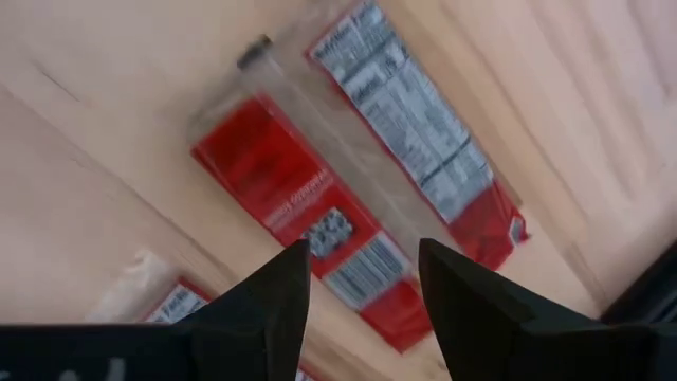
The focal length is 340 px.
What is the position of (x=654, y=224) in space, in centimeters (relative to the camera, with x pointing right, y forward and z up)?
(21.9, 23.4, -2.2)

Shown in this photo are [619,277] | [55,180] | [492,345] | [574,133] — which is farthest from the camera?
[619,277]

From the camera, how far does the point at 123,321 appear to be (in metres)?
0.159

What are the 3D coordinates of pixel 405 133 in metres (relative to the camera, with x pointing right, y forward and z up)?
(0.032, 0.160, 0.027)

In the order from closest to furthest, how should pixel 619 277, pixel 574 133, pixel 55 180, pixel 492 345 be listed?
pixel 492 345 < pixel 55 180 < pixel 574 133 < pixel 619 277

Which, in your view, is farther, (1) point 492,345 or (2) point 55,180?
(2) point 55,180

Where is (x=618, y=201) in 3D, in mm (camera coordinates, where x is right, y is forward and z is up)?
(184, 221, -6)

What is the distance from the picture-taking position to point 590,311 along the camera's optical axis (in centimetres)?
23.5

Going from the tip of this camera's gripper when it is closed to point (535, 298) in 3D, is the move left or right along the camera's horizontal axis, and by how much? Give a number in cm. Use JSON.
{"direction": "right", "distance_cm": 2.9}

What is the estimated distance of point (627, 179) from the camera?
0.720 ft

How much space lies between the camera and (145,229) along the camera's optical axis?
0.503 ft

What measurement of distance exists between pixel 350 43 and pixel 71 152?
4.92 inches

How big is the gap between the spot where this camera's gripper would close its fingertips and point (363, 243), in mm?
58

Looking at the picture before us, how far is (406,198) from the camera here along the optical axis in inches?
6.56

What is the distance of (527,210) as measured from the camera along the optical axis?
0.204 m

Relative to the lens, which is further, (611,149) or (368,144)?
(611,149)

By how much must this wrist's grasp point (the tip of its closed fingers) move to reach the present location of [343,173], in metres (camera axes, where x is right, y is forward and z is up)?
(-0.007, 0.047, 0.027)

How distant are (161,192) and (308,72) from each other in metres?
0.083

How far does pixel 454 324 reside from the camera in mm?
82

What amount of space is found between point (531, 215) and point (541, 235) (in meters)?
0.016

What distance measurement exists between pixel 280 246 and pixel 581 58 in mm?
197

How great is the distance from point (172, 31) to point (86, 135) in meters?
0.056

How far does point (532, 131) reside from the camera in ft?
0.636

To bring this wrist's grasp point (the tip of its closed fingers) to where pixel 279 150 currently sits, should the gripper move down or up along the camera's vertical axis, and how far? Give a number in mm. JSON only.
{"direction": "up", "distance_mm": 37}

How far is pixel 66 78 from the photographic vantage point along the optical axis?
0.442 feet

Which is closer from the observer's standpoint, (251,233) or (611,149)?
(251,233)

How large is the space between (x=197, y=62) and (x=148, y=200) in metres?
0.064
